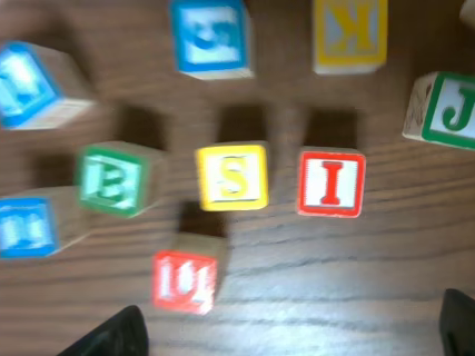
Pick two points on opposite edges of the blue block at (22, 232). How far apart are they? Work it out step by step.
True size ≈ 3.1 cm
Edges: (16, 198), (27, 257)
Apparent size = sqrt((27 - 16)^2 + (257 - 198)^2) = 60 px
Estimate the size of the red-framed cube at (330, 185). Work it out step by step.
True size ≈ 3.2 cm
Edges: (329, 216), (333, 149)
Apparent size = sqrt((333 - 329)^2 + (216 - 149)^2) = 67 px
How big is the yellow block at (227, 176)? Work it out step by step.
True size ≈ 3.2 cm
Edges: (199, 178), (267, 175)
Apparent size = sqrt((267 - 199)^2 + (178 - 175)^2) = 68 px
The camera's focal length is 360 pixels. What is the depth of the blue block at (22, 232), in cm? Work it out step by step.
Depth = focal length * true size / apparent size = 360 * 3.1 / 60 = 18.6 cm
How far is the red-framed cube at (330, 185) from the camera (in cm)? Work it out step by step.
Depth = focal length * true size / apparent size = 360 * 3.2 / 67 = 17.2 cm
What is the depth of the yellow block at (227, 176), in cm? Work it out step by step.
Depth = focal length * true size / apparent size = 360 * 3.2 / 68 = 16.9 cm
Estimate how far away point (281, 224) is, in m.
0.20
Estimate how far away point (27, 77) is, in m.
0.16
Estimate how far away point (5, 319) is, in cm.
22.6
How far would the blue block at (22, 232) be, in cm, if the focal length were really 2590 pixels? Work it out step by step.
Depth = focal length * true size / apparent size = 2590 * 3.1 / 60 = 133.8 cm
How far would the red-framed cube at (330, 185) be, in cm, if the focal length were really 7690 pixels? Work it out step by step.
Depth = focal length * true size / apparent size = 7690 * 3.2 / 67 = 367.3 cm
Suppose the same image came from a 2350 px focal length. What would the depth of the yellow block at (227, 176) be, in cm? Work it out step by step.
Depth = focal length * true size / apparent size = 2350 * 3.2 / 68 = 110.6 cm
